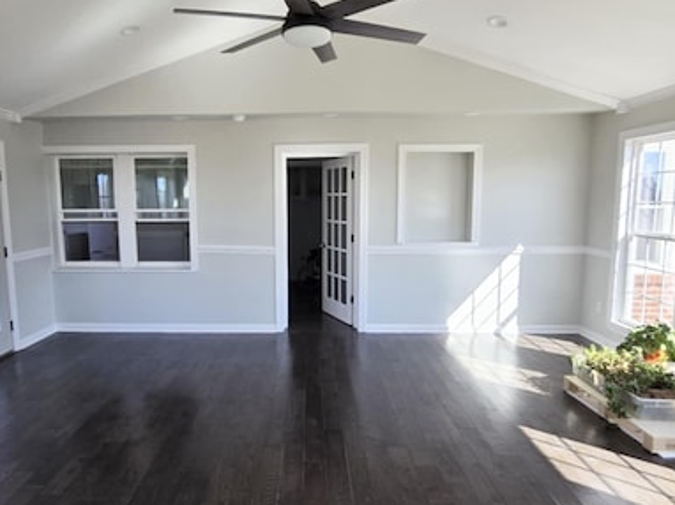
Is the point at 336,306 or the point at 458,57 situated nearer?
the point at 458,57

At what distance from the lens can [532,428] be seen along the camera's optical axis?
10.9ft

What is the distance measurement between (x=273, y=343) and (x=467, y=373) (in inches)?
76.4

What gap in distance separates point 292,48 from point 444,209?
248 centimetres

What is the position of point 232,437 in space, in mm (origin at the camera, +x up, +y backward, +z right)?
(-1182, -3038, -684)

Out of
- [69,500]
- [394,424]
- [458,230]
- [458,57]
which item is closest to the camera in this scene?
[69,500]

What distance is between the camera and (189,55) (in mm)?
4563

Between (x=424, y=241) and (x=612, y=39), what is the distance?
2619 mm

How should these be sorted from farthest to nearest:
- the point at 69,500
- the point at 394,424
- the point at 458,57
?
1. the point at 458,57
2. the point at 394,424
3. the point at 69,500

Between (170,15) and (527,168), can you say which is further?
(527,168)

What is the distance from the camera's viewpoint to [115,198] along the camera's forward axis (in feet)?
17.0

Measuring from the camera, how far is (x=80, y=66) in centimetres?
398

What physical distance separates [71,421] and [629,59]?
497 centimetres

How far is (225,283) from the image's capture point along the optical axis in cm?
534

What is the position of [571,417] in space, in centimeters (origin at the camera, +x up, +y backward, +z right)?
(-114, -348, 159)

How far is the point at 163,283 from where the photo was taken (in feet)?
17.4

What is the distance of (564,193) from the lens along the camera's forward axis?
17.7ft

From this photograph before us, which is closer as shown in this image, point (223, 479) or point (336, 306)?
point (223, 479)

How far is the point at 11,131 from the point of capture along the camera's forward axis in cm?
454

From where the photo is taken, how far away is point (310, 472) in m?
2.68

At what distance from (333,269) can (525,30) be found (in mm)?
3277

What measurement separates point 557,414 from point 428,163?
3.01m

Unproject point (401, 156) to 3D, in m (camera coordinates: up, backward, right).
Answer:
(1.04, -5.23, 0.67)
